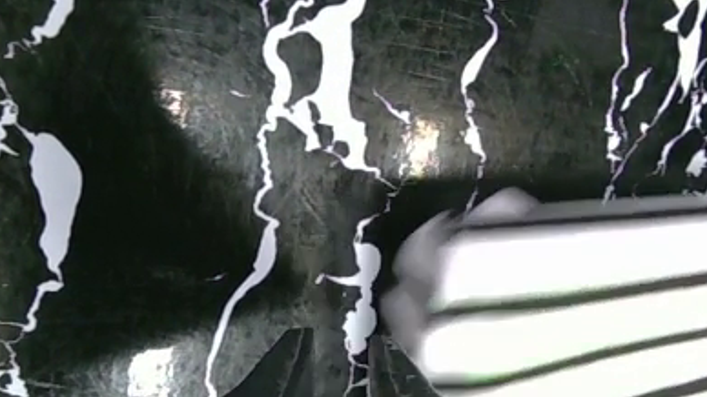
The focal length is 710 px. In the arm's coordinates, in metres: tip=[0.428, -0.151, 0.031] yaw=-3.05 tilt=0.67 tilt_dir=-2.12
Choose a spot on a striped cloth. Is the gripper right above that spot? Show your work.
Striped cloth: at (669, 335)
Spot straight below the gripper: (307, 319)
Gap right in the image ≈ 0.095 m
Gap up in the image ≈ -0.014 m
Image right, in the arm's axes = (cos(yaw), sin(yaw)) = (cos(-3.05), sin(-3.05)) = (-0.996, -0.091)
Image up, in the arm's axes = (-sin(yaw), cos(yaw)) = (0.091, -0.996)
Move = gap right × image right + gap up × image up = 0.095 × (-0.996, -0.091) + (-0.014) × (0.091, -0.996) = (-0.096, 0.005) m
New position = tip + move = (0.428, -0.151) + (-0.096, 0.005) = (0.332, -0.146) m
Distance to move = √((-0.096)² + 0.005²) = 0.096 m
Lined up (within 0.02 m)? 0.096 ≥ 0.02, so no
